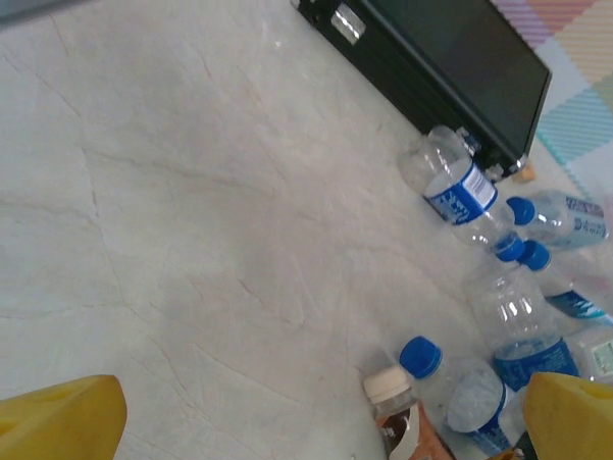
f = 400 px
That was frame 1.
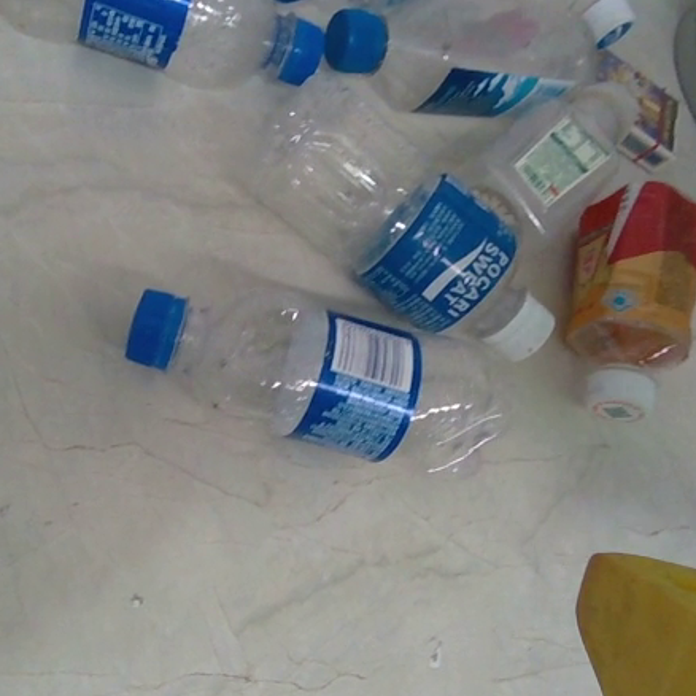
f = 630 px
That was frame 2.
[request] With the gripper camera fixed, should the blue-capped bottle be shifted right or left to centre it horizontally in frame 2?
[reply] Right.
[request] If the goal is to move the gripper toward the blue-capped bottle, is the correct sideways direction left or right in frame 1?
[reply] Right.
